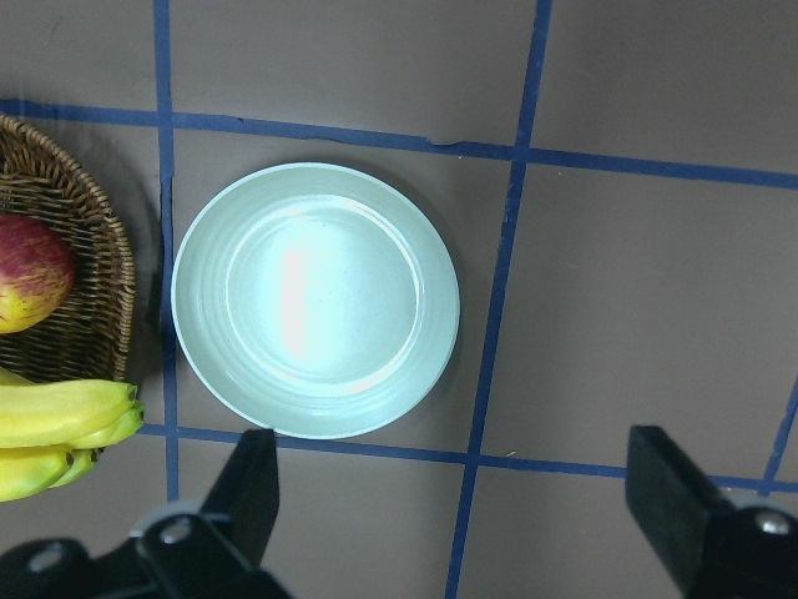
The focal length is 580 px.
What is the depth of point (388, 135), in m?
0.390
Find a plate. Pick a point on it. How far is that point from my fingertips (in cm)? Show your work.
Where the fingertips would meet: pixel (451, 439), depth ~ 15.9 cm
Plate: pixel (317, 298), depth ~ 41.8 cm
Ahead = object depth - fingertip depth = 41.8 - 15.9 = 25.9 cm
Right of the fingertips ~ -7.7 cm
Down from the fingertips ~ -3.8 cm
Total distance = sqrt(ahead**2 + right**2 + down**2) = sqrt(25.9**2 + (-7.7)**2 + (-3.8)**2) = 27.3 cm
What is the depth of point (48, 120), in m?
0.390
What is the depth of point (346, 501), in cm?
47.8
